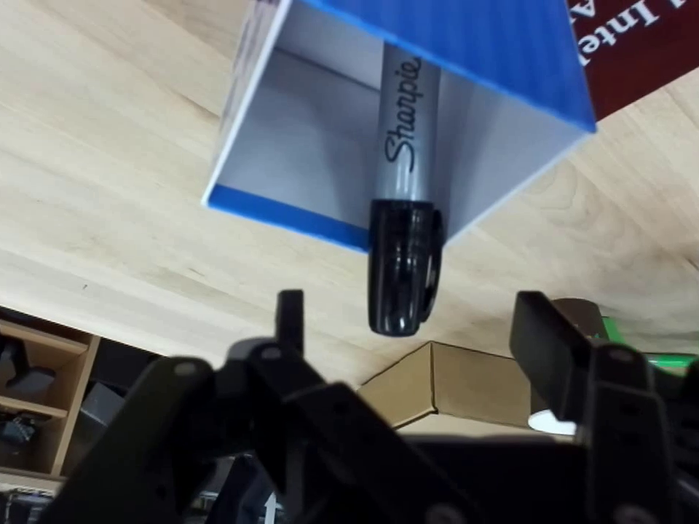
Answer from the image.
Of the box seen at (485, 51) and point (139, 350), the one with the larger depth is point (139, 350).
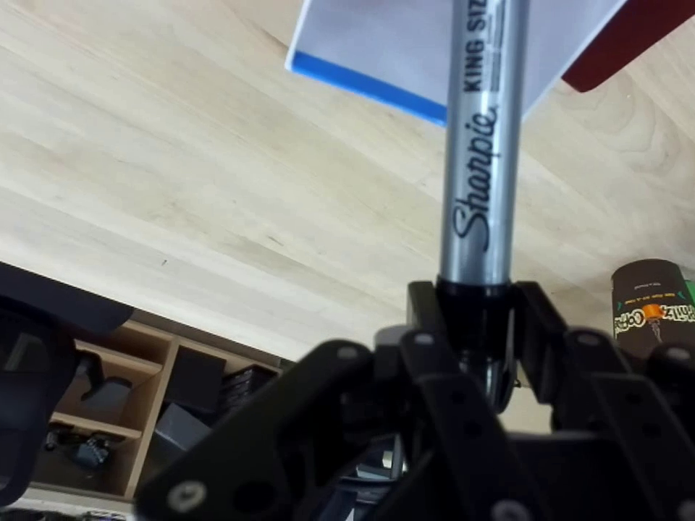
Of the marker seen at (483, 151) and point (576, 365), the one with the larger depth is the marker seen at (483, 151).
